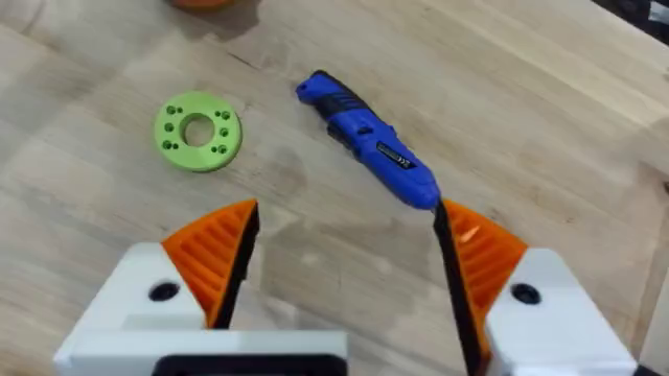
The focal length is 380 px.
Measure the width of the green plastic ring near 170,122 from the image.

From the image, the width of the green plastic ring near 170,122 is estimated at 0.090 m.

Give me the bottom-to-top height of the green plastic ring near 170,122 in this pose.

In this pose, the height of the green plastic ring near 170,122 is 0.020 m.

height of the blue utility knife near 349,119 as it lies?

The blue utility knife near 349,119 rises 0.044 m from the tabletop.

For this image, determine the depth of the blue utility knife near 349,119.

Measured from the camera, the blue utility knife near 349,119 is 0.422 m away.

